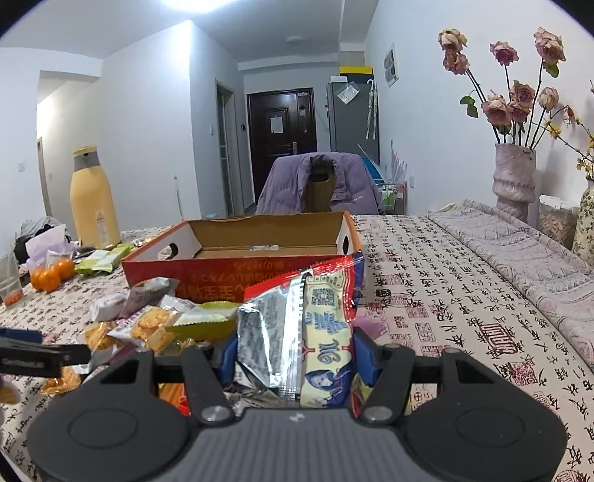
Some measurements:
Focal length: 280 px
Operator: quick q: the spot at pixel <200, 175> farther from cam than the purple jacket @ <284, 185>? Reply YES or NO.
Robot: YES
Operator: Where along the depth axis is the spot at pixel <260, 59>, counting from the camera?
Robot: 3.70 m
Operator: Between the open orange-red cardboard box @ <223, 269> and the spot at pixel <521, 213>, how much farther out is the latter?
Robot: 0.23 m
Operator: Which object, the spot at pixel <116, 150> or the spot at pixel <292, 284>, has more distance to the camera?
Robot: the spot at pixel <116, 150>
